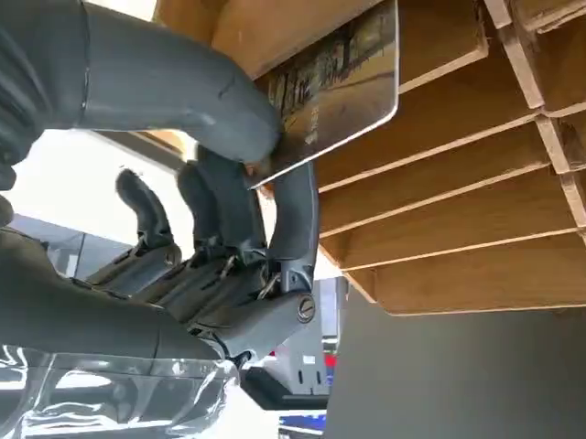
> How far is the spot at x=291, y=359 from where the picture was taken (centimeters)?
Somewhere near 139.6 cm.
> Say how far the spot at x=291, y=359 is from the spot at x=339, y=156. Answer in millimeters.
Best guess: 1340 mm.
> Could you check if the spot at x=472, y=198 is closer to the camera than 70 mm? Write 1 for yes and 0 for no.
0
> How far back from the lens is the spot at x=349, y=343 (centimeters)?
30.5 cm or so.
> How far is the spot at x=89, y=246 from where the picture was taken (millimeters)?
2552 mm from the camera.
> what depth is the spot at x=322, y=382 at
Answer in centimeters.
It's 143.0 cm away.
